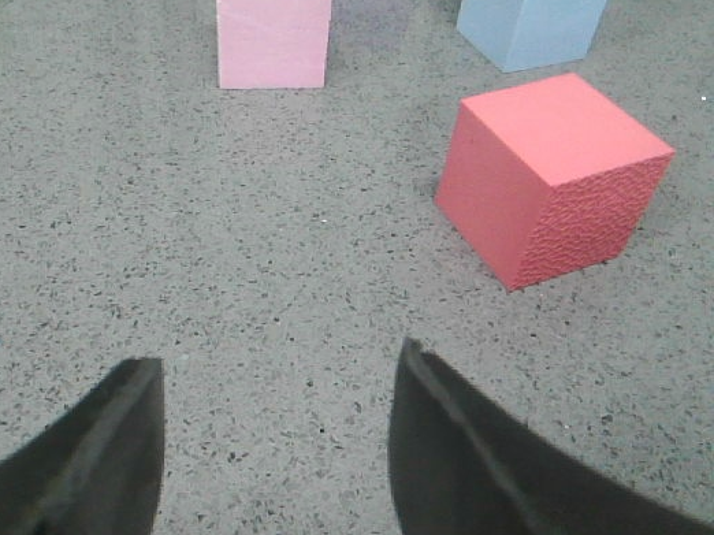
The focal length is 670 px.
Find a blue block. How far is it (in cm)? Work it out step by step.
Pixel: (527, 19)
Edges: (462, 2), (597, 23)
Span in the image = √((597 − 462)² + (23 − 2)²) = 137 px
True span ≈ 8.2 cm
Distance = focal length × true span / span in the image = 670 × 8.2 / 137 = 40.1 cm
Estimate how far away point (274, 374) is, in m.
0.258
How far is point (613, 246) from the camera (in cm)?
29.7
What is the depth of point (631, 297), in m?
0.290
